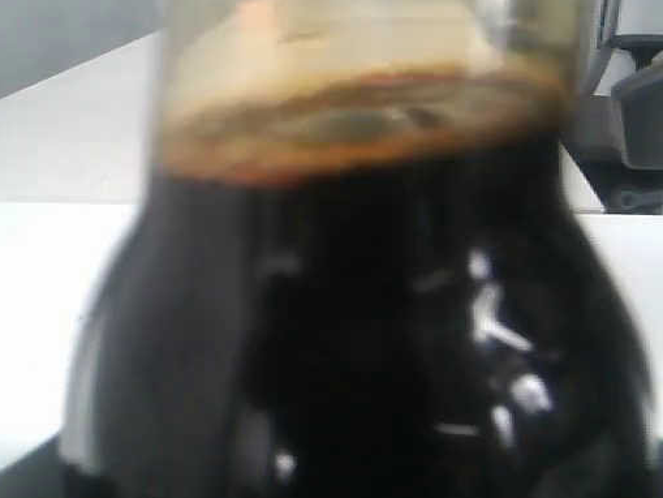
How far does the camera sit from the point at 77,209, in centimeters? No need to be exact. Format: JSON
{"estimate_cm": 51}

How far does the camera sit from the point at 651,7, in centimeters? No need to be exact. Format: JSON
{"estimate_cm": 203}

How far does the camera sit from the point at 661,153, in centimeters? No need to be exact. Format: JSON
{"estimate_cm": 18}

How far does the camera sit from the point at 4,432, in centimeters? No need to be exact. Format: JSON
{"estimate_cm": 29}

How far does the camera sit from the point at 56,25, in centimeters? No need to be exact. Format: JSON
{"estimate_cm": 148}

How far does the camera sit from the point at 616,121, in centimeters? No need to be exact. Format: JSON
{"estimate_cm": 19}

